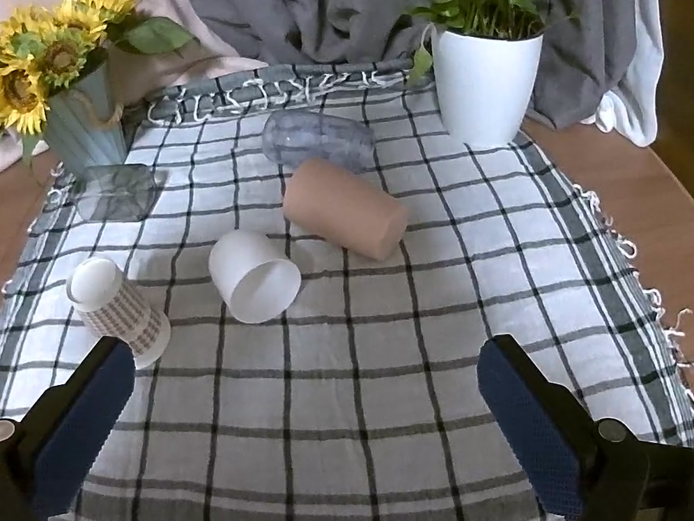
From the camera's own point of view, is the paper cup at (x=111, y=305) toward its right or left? left
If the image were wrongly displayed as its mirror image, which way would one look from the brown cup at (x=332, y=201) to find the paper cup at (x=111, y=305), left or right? right
